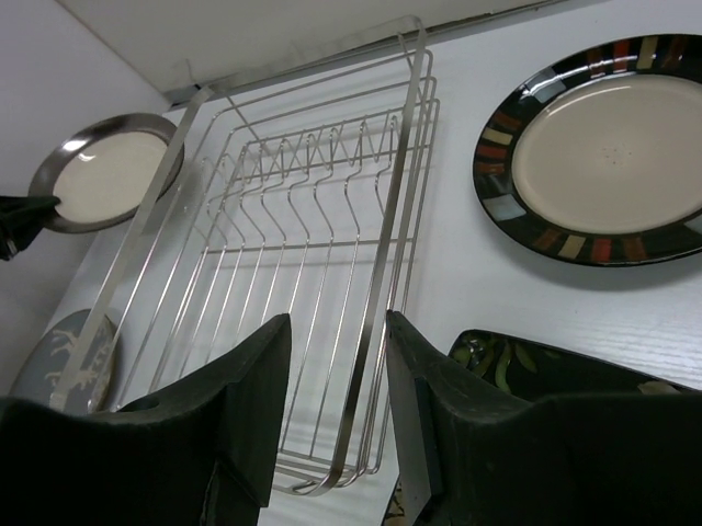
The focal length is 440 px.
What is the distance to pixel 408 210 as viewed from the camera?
1.425ft

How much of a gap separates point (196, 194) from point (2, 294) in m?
0.339

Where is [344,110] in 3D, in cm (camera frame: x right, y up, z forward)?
(-1.1, 20.4, 56.5)

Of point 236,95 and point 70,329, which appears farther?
point 236,95

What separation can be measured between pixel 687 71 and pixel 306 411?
42.4 cm

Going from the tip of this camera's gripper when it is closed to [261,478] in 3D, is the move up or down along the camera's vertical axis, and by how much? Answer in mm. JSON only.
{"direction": "down", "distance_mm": 29}

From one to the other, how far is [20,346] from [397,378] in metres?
0.784

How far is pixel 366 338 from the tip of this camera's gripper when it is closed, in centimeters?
15.5

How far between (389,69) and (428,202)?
0.233m

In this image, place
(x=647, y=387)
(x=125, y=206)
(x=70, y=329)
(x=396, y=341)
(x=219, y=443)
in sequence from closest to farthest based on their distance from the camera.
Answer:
(x=219, y=443) → (x=396, y=341) → (x=647, y=387) → (x=125, y=206) → (x=70, y=329)

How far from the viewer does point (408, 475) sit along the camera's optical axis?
8.9 centimetres

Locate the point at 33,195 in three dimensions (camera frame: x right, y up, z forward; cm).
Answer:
(-44.2, 9.7, 59.2)

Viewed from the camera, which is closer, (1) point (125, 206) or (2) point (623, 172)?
(2) point (623, 172)

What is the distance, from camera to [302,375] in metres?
0.407

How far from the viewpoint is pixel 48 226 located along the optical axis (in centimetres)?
55.9

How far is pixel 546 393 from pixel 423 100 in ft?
1.006

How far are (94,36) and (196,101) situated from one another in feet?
1.293

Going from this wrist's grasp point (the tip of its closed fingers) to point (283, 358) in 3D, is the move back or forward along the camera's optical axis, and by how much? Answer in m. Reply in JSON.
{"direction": "back", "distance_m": 0.021}

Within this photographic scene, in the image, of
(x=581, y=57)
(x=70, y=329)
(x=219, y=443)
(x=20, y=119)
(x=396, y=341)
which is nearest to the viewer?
(x=219, y=443)

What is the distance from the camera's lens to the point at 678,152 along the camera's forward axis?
0.325m

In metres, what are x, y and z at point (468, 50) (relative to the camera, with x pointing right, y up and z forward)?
(0.136, 0.253, 0.505)

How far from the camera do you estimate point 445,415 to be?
65 millimetres

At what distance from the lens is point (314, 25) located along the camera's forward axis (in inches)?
24.28

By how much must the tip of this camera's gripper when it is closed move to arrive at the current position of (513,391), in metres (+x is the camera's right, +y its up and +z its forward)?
(0.116, -0.067, 0.148)

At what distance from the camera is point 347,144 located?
0.529 meters

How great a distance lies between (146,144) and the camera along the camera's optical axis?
2.017 feet

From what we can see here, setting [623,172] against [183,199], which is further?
[183,199]
